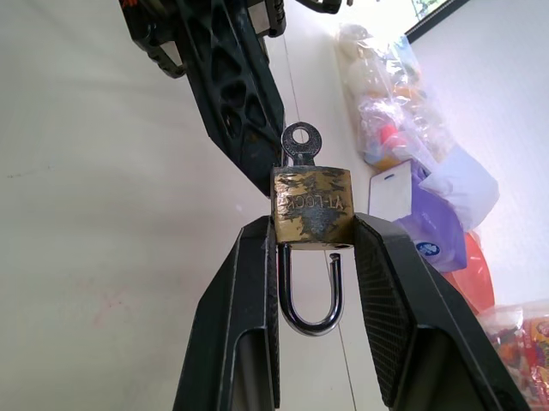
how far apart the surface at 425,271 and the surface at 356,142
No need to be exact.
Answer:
39 cm
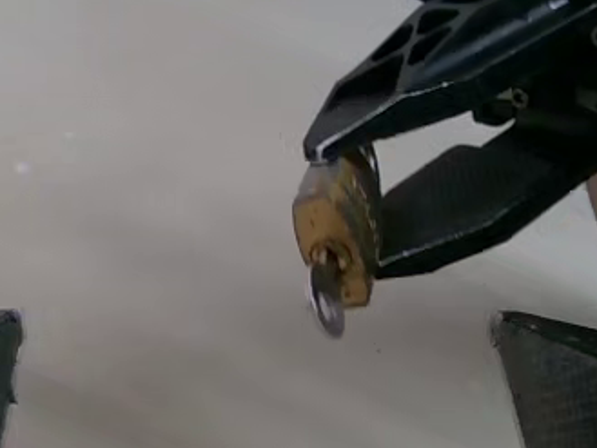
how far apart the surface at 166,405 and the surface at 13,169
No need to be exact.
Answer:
11 cm
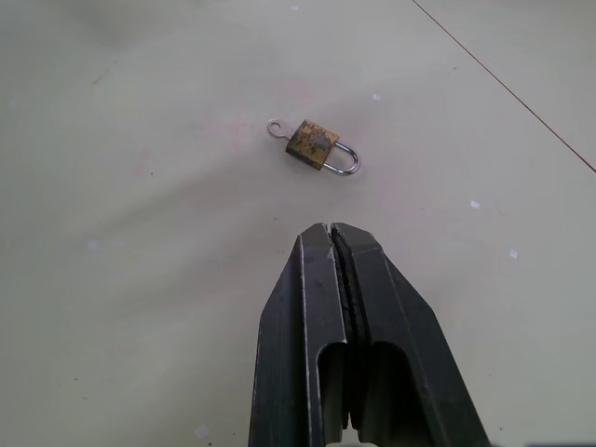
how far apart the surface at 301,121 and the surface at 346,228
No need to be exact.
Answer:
15 cm
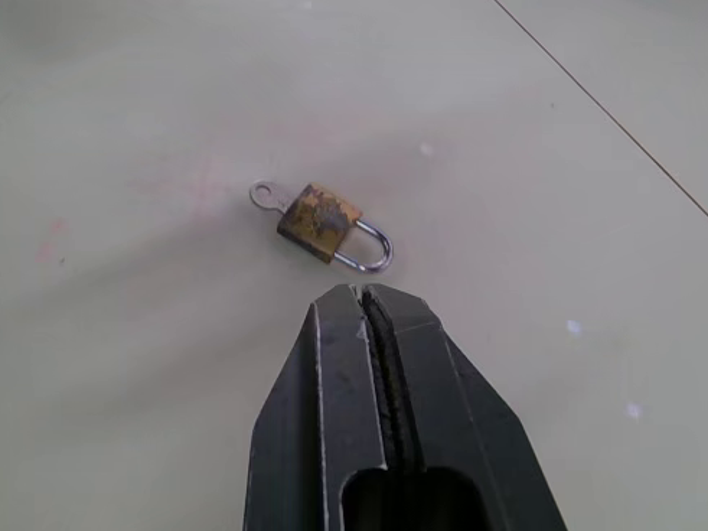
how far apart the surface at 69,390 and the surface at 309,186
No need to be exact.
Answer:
11 cm
